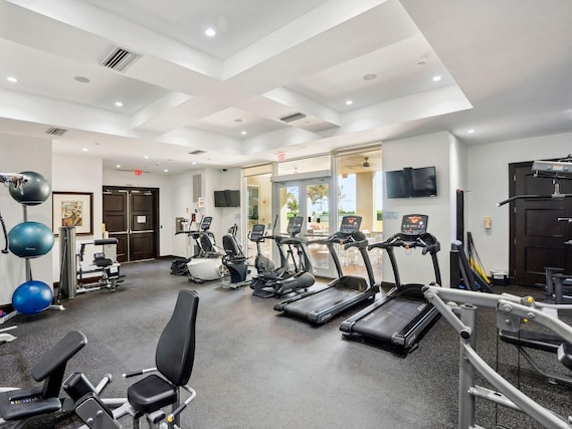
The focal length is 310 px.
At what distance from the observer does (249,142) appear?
24.9ft

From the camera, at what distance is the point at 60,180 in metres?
7.25

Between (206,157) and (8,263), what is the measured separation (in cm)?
449

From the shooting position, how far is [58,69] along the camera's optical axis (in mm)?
3873

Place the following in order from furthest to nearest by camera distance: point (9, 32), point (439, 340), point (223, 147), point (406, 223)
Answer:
point (223, 147) → point (406, 223) → point (439, 340) → point (9, 32)

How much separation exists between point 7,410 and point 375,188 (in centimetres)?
925

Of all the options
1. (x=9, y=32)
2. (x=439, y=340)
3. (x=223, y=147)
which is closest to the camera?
(x=9, y=32)

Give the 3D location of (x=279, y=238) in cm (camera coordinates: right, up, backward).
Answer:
(-13, -50, -637)

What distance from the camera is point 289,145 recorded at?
6.73 m

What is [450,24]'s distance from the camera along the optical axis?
8.38 ft

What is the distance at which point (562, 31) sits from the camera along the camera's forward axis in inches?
104

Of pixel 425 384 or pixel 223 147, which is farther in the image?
pixel 223 147

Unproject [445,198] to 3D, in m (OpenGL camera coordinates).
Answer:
(2.84, 0.29, -5.61)

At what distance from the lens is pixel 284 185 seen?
27.3 feet

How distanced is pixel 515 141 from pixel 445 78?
3.02 meters

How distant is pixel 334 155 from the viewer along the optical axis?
23.7 ft

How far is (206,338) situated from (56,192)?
5.93 m

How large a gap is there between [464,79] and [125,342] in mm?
5074

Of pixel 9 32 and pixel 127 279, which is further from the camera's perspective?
pixel 127 279

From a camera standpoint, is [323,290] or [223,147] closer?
[323,290]

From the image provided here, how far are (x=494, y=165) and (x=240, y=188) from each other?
20.9 ft

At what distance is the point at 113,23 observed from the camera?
9.14ft

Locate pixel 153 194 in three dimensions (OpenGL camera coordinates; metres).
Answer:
(-4.63, 0.70, -10.62)
